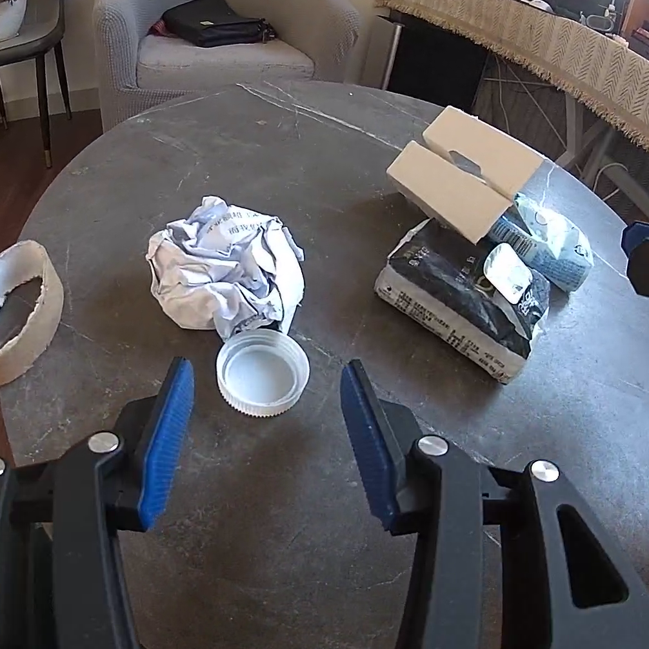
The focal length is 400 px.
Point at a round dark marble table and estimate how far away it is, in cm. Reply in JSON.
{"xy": [270, 486], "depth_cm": 10.9}
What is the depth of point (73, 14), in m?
1.147
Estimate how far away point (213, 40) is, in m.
1.002
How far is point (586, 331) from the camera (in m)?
0.166
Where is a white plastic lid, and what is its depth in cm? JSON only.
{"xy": [262, 374], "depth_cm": 13.2}
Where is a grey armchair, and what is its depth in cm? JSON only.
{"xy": [227, 62], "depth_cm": 91.9}
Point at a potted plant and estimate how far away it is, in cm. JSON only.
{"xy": [2, 5], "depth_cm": 80.2}
